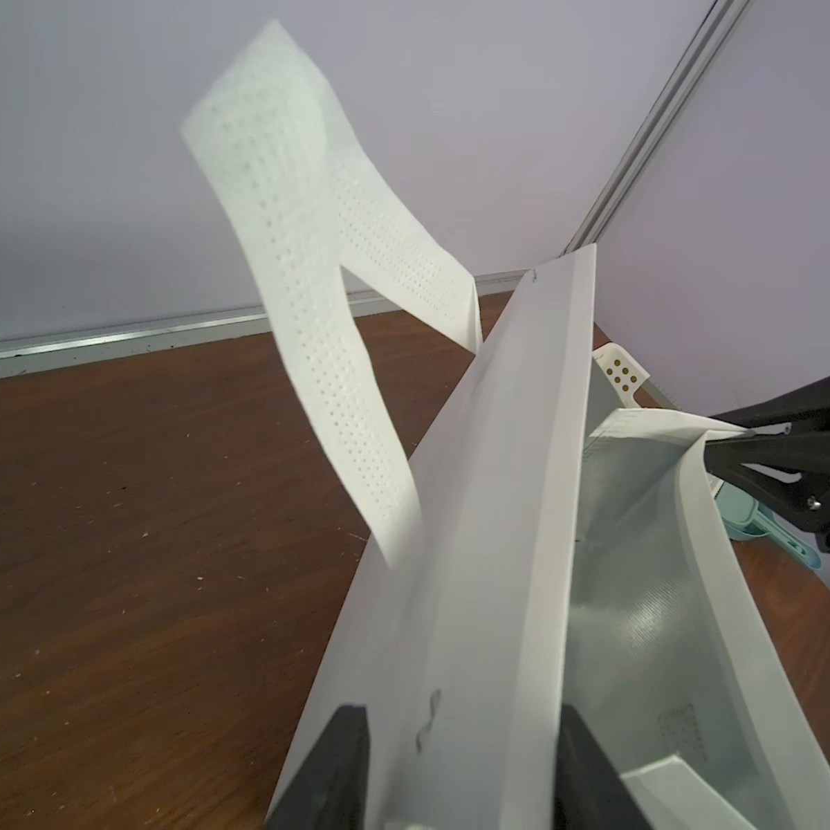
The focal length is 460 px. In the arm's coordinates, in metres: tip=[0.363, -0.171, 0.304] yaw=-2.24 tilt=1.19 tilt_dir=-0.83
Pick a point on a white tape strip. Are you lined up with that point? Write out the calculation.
White tape strip: pixel (310, 203)
Where the gripper would land, going straight down: (455, 702)
Gap right in the picture ≈ -0.048 m
Gap up in the picture ≈ 0.060 m
Picture right, in the arm's axes = (cos(yaw), sin(yaw)) = (cos(-2.24), sin(-2.24)) = (-0.620, -0.784)
Picture up, in the arm's axes = (-sin(yaw), cos(yaw)) = (0.784, -0.620)
Move = gap right × picture right + gap up × picture up = -0.048 × (-0.620, -0.784) + 0.060 × (0.784, -0.620) = (0.077, 0.000) m
Target = tip + move = (0.363, -0.171) + (0.077, 0.000) = (0.440, -0.171) m
Length of the move = √(0.077² + 0.000²) = 0.077 m
Lined up (within 0.02 m)? 0.077 ≥ 0.02, so no
